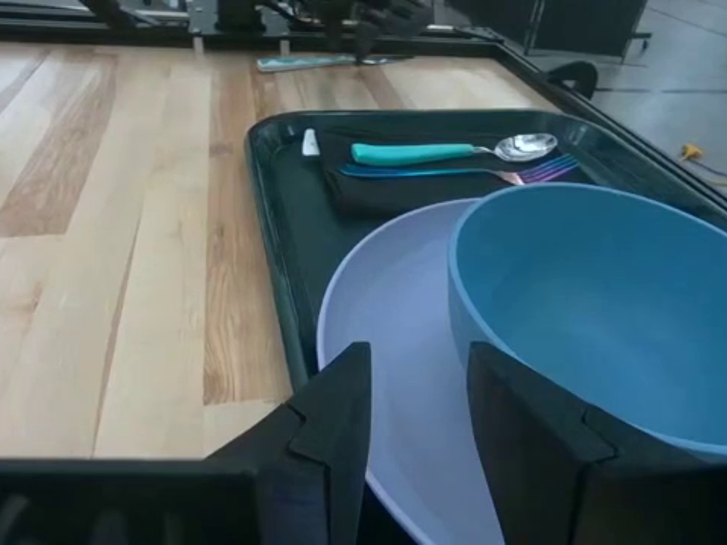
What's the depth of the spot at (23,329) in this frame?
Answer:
0.257 metres
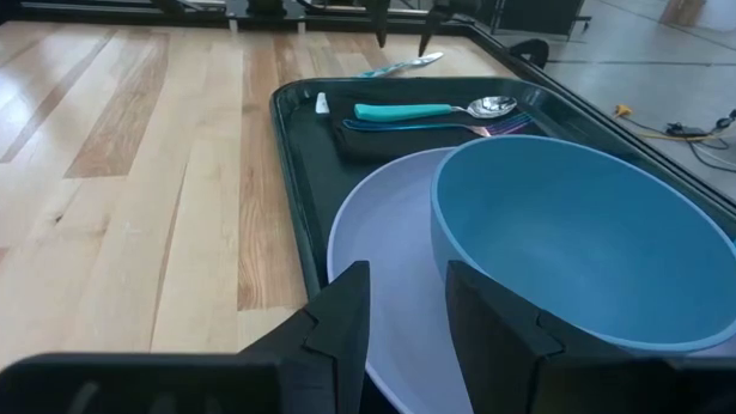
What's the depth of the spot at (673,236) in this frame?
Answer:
0.211 metres
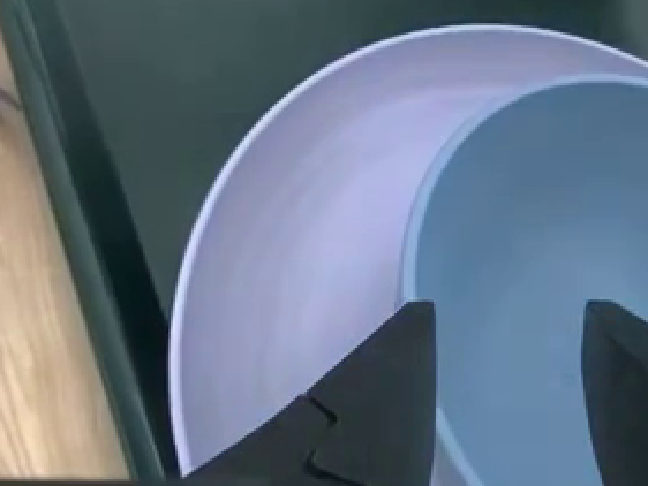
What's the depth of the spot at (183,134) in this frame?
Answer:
0.279 metres
